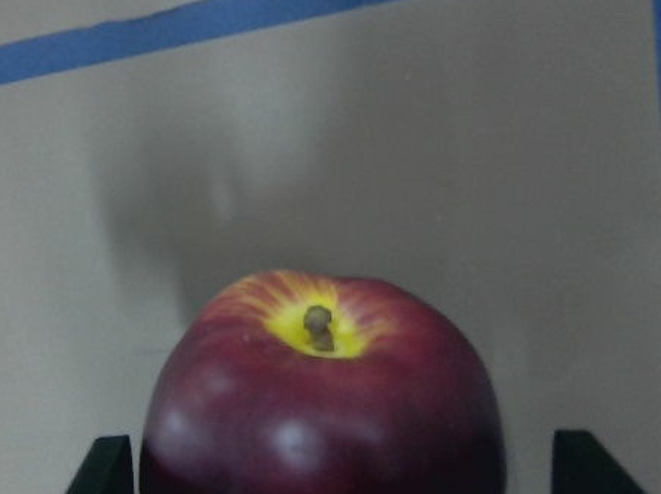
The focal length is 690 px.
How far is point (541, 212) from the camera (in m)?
0.174
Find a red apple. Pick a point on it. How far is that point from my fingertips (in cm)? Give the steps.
Where the fingertips would meet: at (338, 448), depth: about 16.0 cm
Red apple: at (321, 422), depth: about 12.6 cm
Forward = object depth - fingertip depth = 12.6 - 16.0 = -3.4 cm
Right of the fingertips: about -0.6 cm
Down from the fingertips: about -1.7 cm
Straight-line distance = sqrt(forward^2 + right^2 + down^2) = sqrt((-3.4)^2 + (-0.6)^2 + (-1.7)^2) = 3.8 cm
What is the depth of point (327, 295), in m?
0.153
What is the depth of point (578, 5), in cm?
16.2
